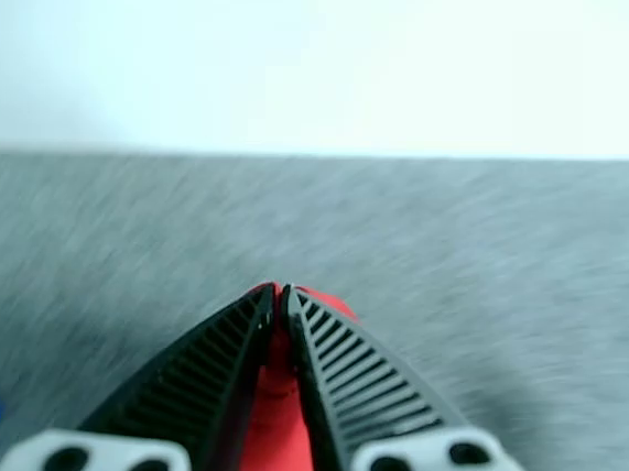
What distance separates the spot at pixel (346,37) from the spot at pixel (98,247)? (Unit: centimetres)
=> Going straight from the spot at pixel (346,37) to the spot at pixel (98,247) covers 26.5 cm.
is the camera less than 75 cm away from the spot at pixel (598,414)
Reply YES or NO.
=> YES.
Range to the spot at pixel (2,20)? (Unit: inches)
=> The spot at pixel (2,20) has a depth from the camera of 14.2 in.
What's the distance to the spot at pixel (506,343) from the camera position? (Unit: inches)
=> The spot at pixel (506,343) appears at a camera distance of 14.9 in.
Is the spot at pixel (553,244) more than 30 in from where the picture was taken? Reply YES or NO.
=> NO.
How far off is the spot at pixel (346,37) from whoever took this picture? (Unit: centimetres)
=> Along the camera's viewing axis, the spot at pixel (346,37) is 42.1 cm out.
